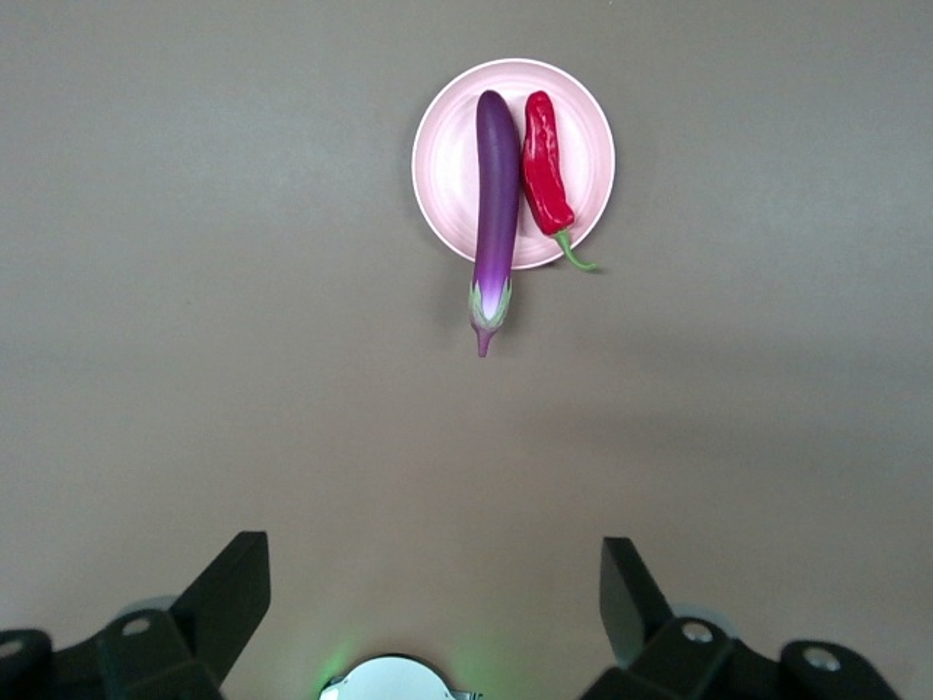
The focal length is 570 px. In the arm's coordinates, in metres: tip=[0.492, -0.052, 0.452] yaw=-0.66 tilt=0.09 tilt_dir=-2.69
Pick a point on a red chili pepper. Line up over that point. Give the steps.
Red chili pepper: at (551, 212)
Where the gripper would land: (476, 352)
Offset right in the picture ≈ 0.074 m
Offset up in the picture ≈ 0.135 m
Picture right, in the arm's axes = (cos(yaw), sin(yaw)) = (cos(-0.66), sin(-0.66)) = (0.790, -0.613)
Picture up, in the arm's axes = (-sin(yaw), cos(yaw)) = (0.613, 0.790)
Move = offset right · picture right + offset up · picture up = 0.074 · (0.790, -0.613) + 0.135 · (0.613, 0.790) = (0.141, 0.061) m
Goal = tip + move = (0.492, -0.052) + (0.141, 0.061) = (0.633, 0.009) m
Distance to move = √(0.141² + 0.061²) = 0.154 m
Lined up to begin with (within 0.02 m)? 0.154 ≥ 0.02, so no
